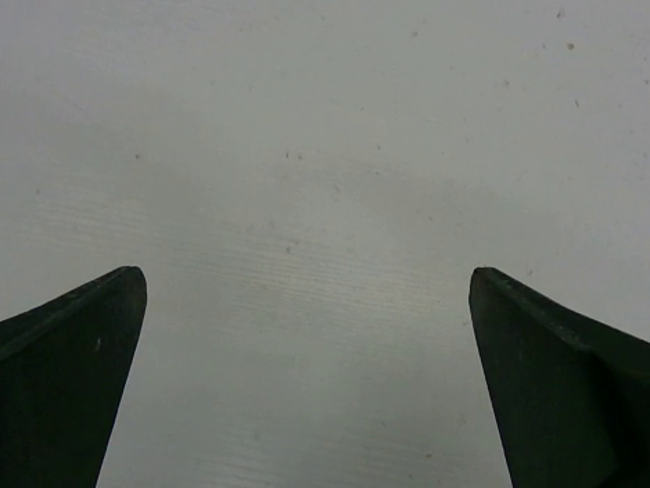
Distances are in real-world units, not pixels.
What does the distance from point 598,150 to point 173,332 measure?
0.32m

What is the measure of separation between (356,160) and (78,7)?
19.3 cm

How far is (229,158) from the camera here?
1.063ft

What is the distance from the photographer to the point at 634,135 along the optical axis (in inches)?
15.97

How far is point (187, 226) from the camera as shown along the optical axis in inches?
12.23

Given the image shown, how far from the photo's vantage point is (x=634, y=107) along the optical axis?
1.347 ft

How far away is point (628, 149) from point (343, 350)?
271 mm

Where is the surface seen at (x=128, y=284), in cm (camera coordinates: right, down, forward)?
(-5.1, 1.0, 14.0)

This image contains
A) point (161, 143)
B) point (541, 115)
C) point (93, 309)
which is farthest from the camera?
point (541, 115)

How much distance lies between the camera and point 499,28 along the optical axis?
392 mm

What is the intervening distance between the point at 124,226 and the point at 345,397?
15.9 cm

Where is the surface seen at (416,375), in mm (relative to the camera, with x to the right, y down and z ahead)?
(55, 79, 328)

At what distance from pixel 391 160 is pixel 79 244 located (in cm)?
19.3

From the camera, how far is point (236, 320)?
30.8 cm

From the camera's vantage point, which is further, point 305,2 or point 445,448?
point 305,2

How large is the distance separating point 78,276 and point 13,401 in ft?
0.71

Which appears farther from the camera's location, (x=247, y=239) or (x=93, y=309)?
(x=247, y=239)

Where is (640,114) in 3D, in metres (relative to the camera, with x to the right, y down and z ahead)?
(0.247, -0.101, 0.412)

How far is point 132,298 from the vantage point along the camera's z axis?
144 millimetres

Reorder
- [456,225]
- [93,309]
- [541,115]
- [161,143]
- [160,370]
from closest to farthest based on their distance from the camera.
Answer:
[93,309] → [160,370] → [161,143] → [456,225] → [541,115]

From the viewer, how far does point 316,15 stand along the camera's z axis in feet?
1.17

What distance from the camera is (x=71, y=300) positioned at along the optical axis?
0.12m

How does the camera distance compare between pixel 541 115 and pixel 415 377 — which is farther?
pixel 541 115
